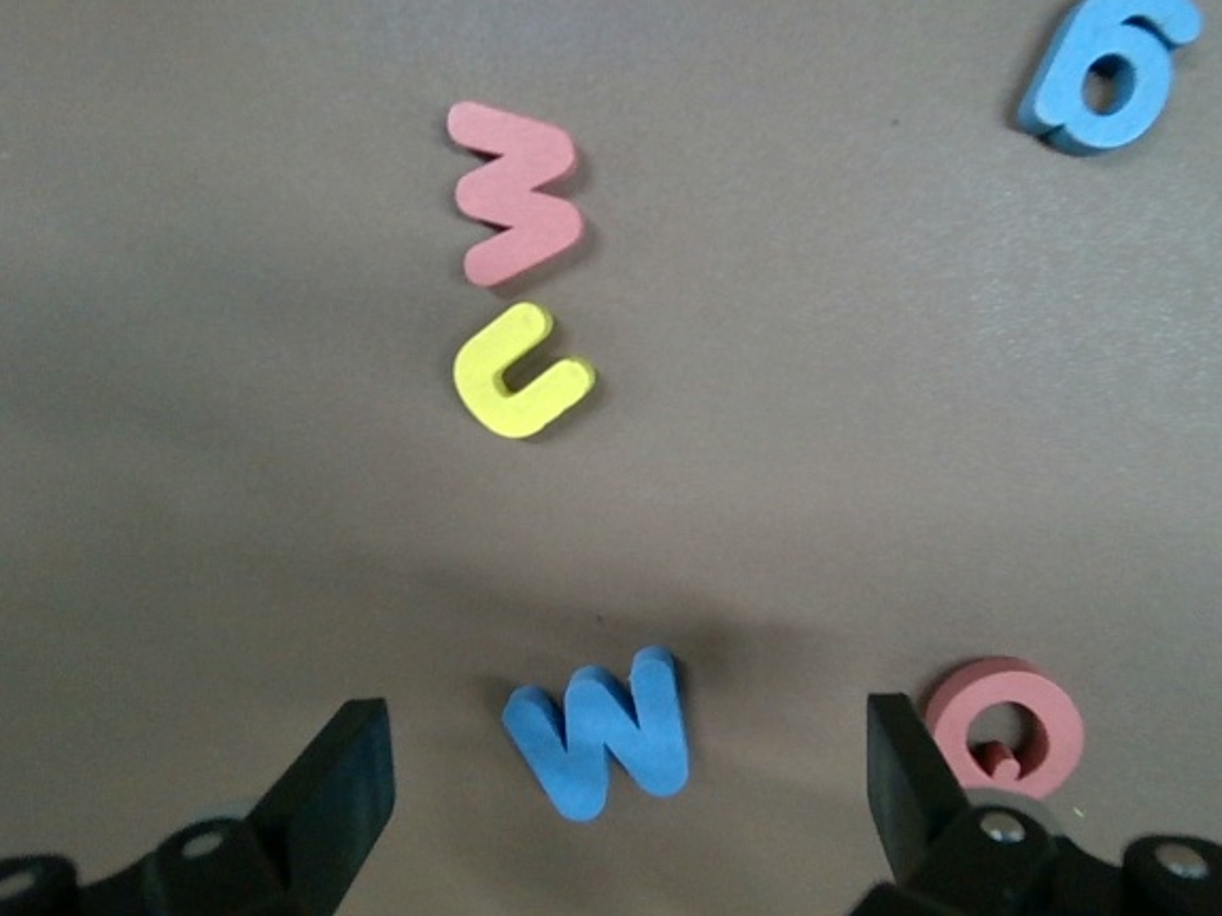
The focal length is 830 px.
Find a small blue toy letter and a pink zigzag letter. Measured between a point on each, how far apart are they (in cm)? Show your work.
Small blue toy letter: at (1127, 28), depth: about 15.7 cm
Pink zigzag letter: at (536, 151), depth: about 16.2 cm
Offset across the image: about 11.7 cm
Depth offset = 16.2 - 15.7 = 0.5 cm
Distance = sqrt(offset across the image^2 + depth offset^2) = sqrt(11.7^2 + 0.5^2) = 11.7 cm
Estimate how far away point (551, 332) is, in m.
0.175
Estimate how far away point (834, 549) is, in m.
0.179
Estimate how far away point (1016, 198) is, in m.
0.169
